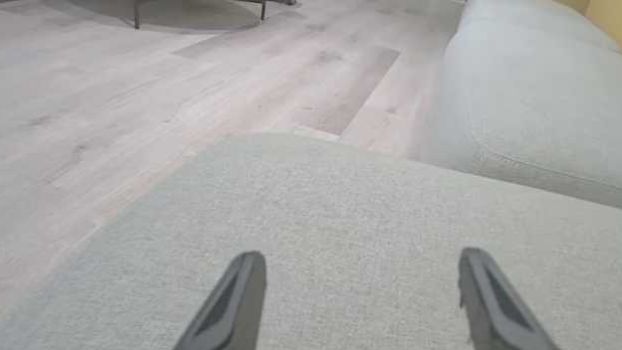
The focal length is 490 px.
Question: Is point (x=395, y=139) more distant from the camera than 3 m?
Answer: no

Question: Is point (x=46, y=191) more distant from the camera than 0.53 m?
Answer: yes

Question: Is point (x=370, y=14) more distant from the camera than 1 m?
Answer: yes

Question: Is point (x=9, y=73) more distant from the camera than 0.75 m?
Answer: yes

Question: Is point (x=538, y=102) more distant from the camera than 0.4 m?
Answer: yes

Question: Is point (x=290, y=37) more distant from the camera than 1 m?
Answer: yes

